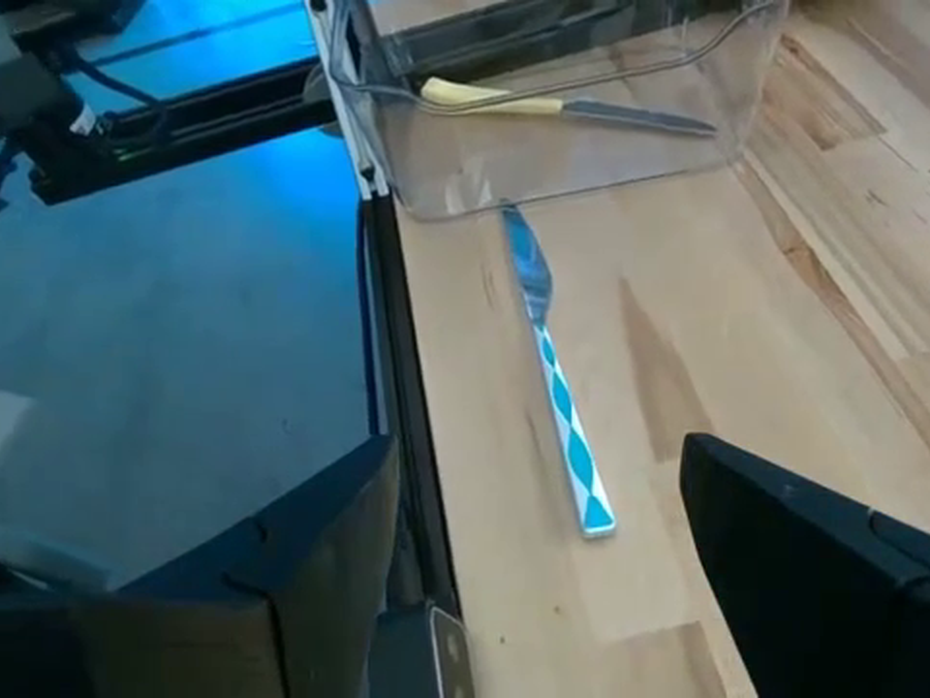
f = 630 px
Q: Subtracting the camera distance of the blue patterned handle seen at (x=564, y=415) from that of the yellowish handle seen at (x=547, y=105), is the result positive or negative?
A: positive
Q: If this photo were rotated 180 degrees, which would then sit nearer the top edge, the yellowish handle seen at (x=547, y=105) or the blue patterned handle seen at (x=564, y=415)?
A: the blue patterned handle
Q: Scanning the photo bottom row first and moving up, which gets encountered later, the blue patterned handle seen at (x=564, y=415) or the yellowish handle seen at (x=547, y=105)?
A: the yellowish handle
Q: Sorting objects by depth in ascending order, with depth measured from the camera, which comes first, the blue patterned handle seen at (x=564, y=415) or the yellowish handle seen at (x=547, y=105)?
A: the blue patterned handle
